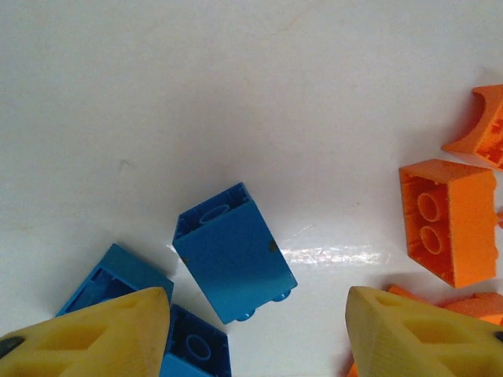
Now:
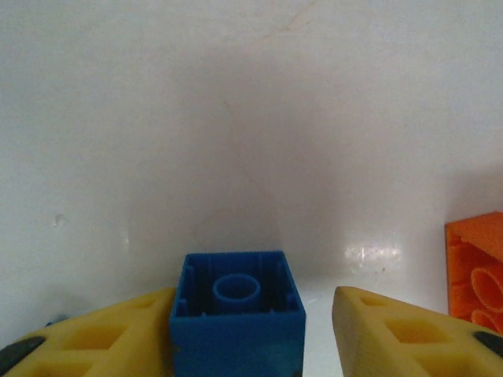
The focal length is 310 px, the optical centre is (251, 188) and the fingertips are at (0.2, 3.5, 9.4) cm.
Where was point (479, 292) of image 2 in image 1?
[422, 211]
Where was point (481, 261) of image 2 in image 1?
[424, 187]
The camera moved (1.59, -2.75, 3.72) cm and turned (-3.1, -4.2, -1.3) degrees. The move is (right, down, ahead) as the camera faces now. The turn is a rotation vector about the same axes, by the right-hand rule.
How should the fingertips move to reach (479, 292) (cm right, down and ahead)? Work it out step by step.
Match in image 1: (422, 211)
Lens distortion: small
Corrected for the turn = (422, 211) rotated by (3.1, 4.2, 1.3) degrees = (452, 199)
Disparity in y = 199 - 292 = -93 px
Pixels from centre = 199 - 188 = 11 px
Depth = (focal length * move down - pixels from centre * move ahead) / disparity = (310 * (-2.75) - 11 * 3.72) / (-93) = (-852.5 - 40.92) / (-93) = -893.42 / (-93) = 9.6 cm
Right of the camera = (x - centre x) * depth / focal length = (479 - 251) * 9.6 / 310 = 7.1 cm
Down from the camera = (y - centre y) * depth / focal length = (292 - 188) * 9.6 / 310 = 3.2 cm
Offset = (right, down, depth) - fingertips = (7.1, 3.2, 9.6) - (0.2, 3.5, 9.4) = (6.9, -0.3, 0.2) cm
Between the fingers? no
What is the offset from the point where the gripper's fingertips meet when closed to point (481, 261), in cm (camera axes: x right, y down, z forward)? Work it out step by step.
Match in image 1: (424, 187)
Lens distortion: small
Corrected for the turn = (424, 187) rotated by (3.1, 4.2, 1.3) degrees = (456, 174)
Disparity in y = 174 - 261 = -87 px
Pixels from centre = 174 - 188 = -14 px
Depth = (focal length * move down - pixels from centre * move ahead) / disparity = (310 * (-2.75) - (-14) * 3.72) / (-87) = (-852.5 - (-52.08)) / (-87) = -800.42 / (-87) = 9.2 cm
Right of the camera = (x - centre x) * depth / focal length = (481 - 251) * 9.2 / 310 = 6.8 cm
Down from the camera = (y - centre y) * depth / focal length = (261 - 188) * 9.2 / 310 = 2.2 cm
Offset = (right, down, depth) - fingertips = (6.8, 2.2, 9.2) - (0.2, 3.5, 9.4) = (6.6, -1.3, -0.2) cm
Between the fingers? no
